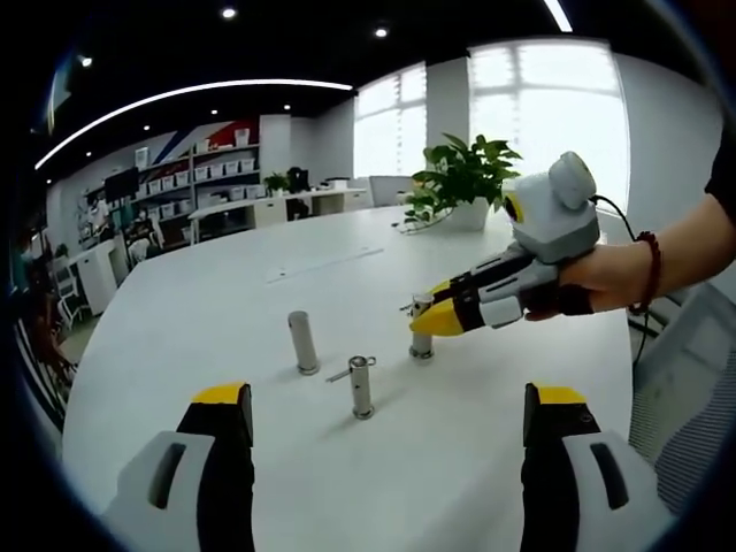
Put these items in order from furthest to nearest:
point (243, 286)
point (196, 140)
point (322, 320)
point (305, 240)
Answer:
point (196, 140)
point (305, 240)
point (243, 286)
point (322, 320)

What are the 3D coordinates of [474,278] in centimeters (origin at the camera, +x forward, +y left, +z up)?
(21.3, -8.4, 0.1)

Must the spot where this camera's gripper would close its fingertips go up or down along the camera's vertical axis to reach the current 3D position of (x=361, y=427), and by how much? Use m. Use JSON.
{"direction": "down", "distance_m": 0.061}

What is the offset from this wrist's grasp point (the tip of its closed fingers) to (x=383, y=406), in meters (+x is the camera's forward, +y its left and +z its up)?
(0.078, 0.003, -0.052)

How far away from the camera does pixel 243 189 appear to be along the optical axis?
4.077 metres

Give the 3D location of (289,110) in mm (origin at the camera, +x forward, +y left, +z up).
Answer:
(4292, 2142, 3878)

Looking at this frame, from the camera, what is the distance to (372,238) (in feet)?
2.324

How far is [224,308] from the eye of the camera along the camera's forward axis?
0.335 m

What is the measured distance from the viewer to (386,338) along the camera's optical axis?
0.284 metres

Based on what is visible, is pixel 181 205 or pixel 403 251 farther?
pixel 181 205

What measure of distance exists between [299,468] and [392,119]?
4128mm

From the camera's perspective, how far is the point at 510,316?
6.48 inches

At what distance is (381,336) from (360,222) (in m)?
0.720

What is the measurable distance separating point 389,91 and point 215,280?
4.157 metres

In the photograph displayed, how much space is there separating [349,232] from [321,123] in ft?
18.105

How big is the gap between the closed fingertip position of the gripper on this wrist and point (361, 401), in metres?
0.071

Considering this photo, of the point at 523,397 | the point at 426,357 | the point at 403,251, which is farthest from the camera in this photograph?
the point at 403,251

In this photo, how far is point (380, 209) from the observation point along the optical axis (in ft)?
4.188

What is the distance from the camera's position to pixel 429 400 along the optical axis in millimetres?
198

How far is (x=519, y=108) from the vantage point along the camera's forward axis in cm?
175.3

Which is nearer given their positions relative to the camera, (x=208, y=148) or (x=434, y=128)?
(x=434, y=128)

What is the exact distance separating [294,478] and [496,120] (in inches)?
116.36

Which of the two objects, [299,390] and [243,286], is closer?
[299,390]

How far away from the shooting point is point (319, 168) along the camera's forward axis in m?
5.229

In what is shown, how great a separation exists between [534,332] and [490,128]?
2700 millimetres

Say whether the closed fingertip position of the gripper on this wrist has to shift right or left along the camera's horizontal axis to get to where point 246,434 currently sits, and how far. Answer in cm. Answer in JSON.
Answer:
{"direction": "left", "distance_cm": 5.7}

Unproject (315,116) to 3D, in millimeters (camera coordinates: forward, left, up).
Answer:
(4812, 1636, 3989)
